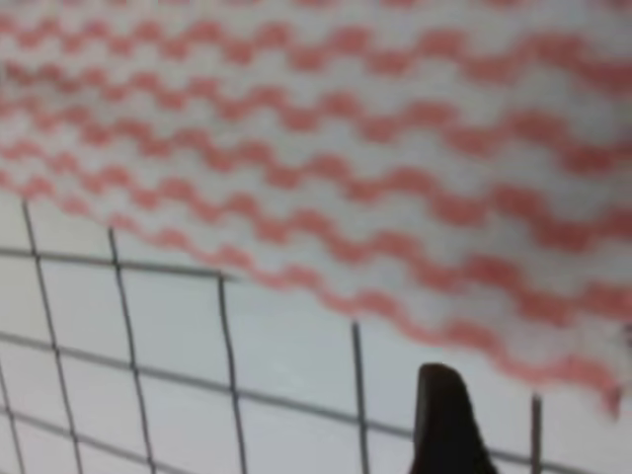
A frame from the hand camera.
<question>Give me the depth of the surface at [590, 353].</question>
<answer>14.1 cm</answer>
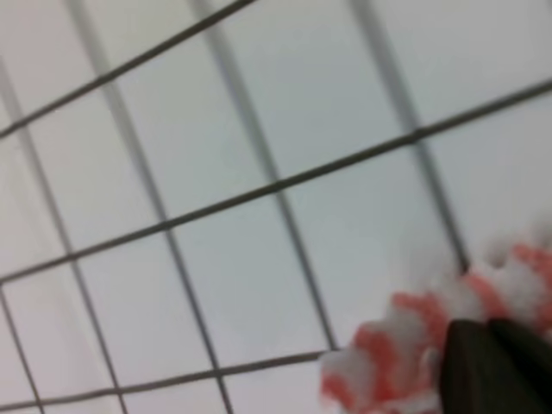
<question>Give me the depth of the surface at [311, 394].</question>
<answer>14.7 cm</answer>
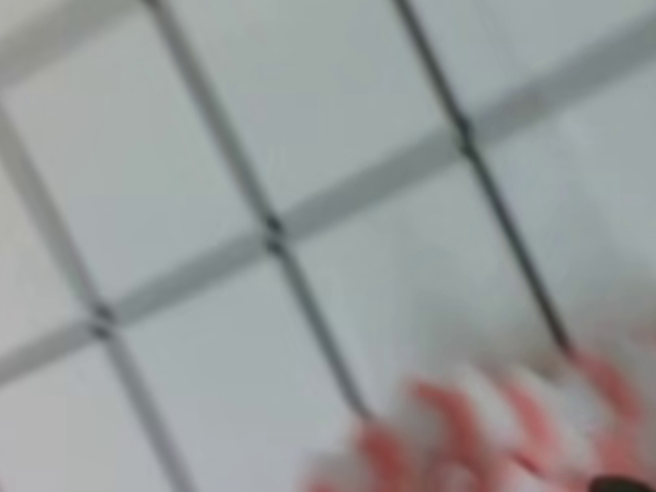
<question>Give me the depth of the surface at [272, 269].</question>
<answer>20.0 cm</answer>
